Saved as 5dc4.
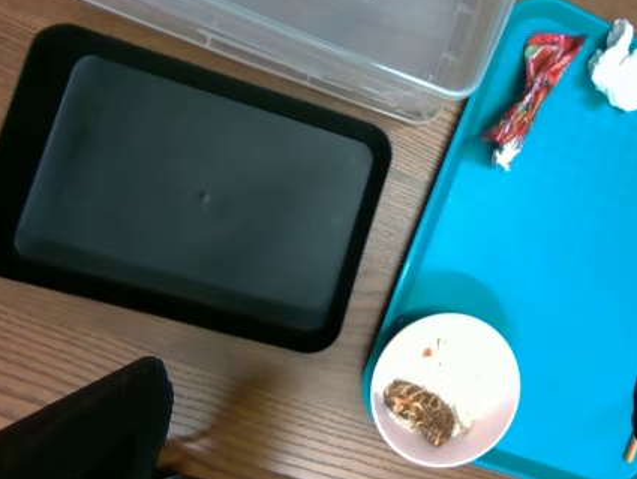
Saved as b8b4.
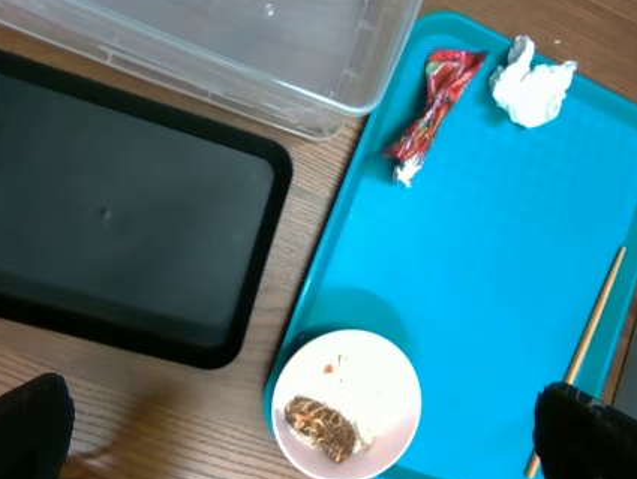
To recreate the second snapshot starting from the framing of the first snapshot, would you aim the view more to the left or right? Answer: right
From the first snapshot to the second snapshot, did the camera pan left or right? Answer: right
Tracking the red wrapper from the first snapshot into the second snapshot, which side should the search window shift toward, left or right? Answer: left
